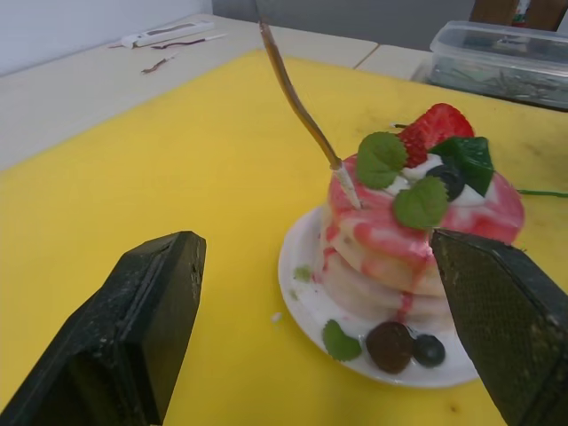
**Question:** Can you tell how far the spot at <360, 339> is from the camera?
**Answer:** About 14.7 centimetres

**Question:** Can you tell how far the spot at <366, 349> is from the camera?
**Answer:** About 14.4 centimetres

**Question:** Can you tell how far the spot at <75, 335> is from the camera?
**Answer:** About 5.7 centimetres

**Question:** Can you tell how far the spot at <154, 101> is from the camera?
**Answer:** About 35.6 centimetres

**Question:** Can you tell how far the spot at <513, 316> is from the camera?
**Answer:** About 6.6 centimetres

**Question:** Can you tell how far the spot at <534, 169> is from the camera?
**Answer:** About 28.1 centimetres

